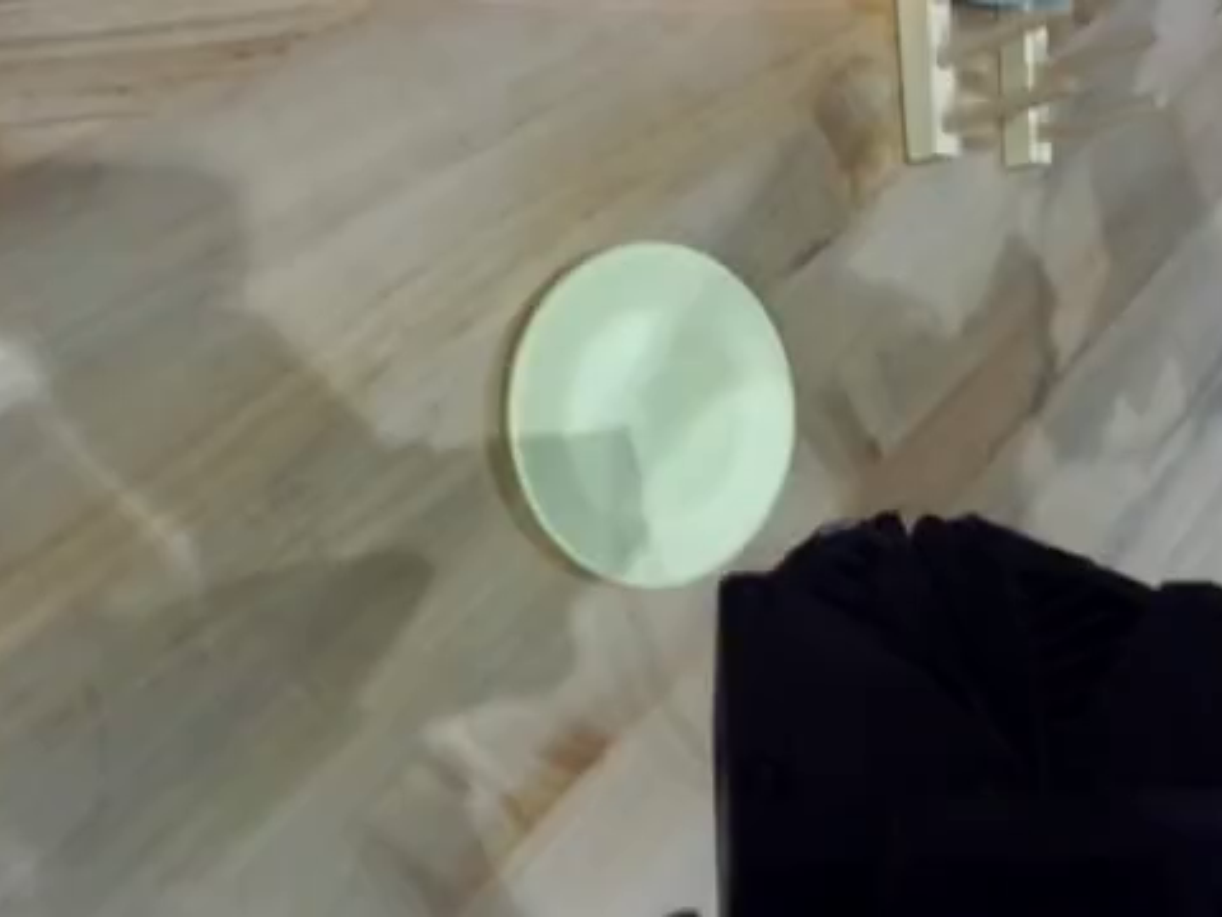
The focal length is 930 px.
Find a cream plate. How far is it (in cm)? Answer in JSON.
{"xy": [647, 406], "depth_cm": 31.4}
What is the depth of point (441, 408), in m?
0.276
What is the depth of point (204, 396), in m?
0.239
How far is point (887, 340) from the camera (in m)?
0.389
